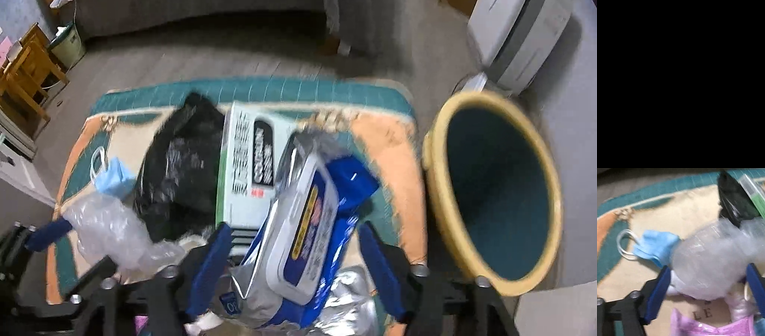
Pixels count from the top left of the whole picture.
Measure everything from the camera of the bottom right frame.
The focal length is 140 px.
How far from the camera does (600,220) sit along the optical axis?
0.268 metres

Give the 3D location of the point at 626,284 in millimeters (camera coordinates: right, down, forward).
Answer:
(-91, 54, 209)

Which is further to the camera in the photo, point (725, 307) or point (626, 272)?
point (626, 272)

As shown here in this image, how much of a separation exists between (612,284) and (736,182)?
0.891 feet

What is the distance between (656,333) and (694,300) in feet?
0.255

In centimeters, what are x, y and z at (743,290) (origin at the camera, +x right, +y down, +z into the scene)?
(6.9, 4.6, 14.0)

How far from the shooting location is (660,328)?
0.573ft

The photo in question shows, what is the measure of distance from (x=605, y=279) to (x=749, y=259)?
0.231 meters

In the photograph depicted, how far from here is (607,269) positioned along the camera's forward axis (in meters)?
0.224

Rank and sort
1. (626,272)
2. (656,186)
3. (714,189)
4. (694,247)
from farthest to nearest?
1. (656,186)
2. (714,189)
3. (626,272)
4. (694,247)

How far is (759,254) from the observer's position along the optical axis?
0.344 ft

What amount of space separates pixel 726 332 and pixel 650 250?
14.8cm

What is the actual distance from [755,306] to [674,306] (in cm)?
10.7

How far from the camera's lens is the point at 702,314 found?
0.567ft

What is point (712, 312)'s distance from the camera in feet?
0.562

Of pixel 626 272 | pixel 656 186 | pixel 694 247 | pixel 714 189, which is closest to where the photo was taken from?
pixel 694 247

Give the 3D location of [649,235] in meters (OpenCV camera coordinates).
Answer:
(-0.051, -0.026, 0.215)

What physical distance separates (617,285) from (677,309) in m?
0.108

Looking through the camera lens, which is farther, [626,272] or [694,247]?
[626,272]

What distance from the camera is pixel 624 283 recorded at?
8.25 inches

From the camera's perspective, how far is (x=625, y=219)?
25.5 centimetres

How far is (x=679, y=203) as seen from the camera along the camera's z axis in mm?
246
